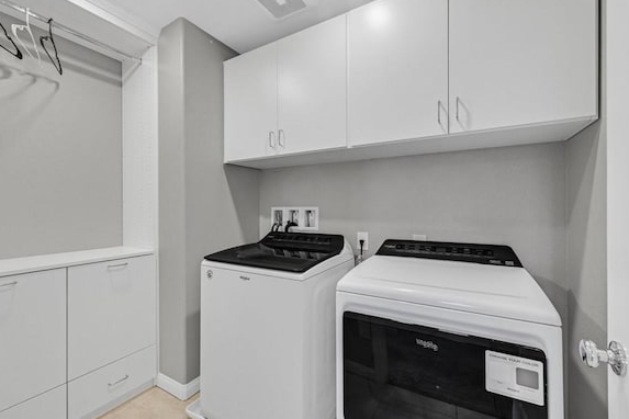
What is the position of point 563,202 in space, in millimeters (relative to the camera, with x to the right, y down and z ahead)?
(1228, -37, 1487)

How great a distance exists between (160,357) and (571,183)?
260cm

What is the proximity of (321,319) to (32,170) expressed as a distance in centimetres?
191

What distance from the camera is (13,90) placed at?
1.56 meters

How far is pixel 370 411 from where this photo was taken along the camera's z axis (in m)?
1.21

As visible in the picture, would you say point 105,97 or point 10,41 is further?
point 105,97

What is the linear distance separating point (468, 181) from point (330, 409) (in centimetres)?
146

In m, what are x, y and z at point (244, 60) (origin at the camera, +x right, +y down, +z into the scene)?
(-0.49, -1.03, 1.96)

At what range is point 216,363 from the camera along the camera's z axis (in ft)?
5.18

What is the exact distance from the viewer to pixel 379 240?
1.93m

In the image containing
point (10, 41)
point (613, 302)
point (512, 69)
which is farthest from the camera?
point (10, 41)

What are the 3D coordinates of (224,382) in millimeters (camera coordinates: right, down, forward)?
(-492, 935, 1546)

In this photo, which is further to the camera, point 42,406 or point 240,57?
point 240,57

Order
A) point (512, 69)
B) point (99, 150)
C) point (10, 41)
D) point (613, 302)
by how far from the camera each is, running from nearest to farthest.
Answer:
point (613, 302) < point (512, 69) < point (10, 41) < point (99, 150)

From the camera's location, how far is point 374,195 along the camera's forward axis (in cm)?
194

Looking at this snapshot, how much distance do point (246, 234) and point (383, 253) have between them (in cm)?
112

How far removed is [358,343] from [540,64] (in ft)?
4.39

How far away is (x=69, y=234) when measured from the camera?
181cm

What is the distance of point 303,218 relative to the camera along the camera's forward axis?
7.23 feet

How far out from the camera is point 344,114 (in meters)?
1.59

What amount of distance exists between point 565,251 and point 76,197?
2870 mm

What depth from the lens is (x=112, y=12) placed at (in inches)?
65.6

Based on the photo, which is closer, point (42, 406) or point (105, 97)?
point (42, 406)
